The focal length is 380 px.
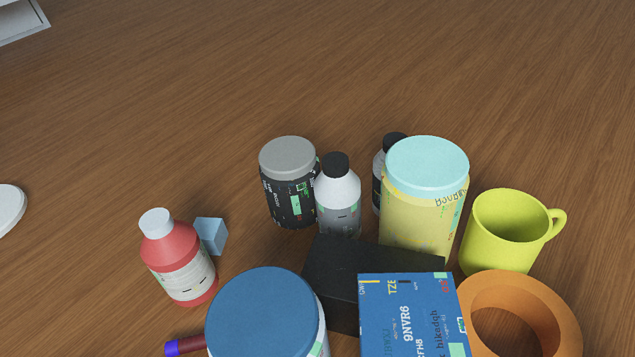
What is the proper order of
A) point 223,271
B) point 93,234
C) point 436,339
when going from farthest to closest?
point 93,234 > point 223,271 > point 436,339

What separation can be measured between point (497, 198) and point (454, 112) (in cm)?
27.7

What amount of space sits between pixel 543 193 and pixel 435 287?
0.345 m

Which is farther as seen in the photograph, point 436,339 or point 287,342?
point 287,342

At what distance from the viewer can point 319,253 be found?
385 millimetres

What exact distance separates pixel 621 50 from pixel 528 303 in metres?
0.657

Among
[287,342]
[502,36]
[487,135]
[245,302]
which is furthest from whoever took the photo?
[502,36]

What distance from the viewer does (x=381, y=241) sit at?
1.434ft

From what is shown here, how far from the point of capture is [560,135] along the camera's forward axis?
59.1cm

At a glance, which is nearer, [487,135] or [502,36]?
[487,135]

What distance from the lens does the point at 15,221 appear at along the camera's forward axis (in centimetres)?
55.5

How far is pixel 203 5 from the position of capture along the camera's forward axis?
1.134 m

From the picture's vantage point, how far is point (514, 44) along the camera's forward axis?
2.641ft

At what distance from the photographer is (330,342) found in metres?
0.398

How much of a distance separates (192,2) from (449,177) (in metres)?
1.098

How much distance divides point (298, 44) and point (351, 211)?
0.582 meters

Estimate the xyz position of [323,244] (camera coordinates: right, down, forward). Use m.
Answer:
(0.006, 0.068, 0.392)

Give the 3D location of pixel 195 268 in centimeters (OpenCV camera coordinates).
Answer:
(-13.0, 9.6, 40.7)

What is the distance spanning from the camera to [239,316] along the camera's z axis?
0.895ft

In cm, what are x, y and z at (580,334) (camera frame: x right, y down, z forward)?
(23.2, 13.8, 33.6)

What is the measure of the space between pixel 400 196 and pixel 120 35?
0.995 meters

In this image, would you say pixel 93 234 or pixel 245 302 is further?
pixel 93 234

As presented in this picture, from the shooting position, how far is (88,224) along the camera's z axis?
547 millimetres
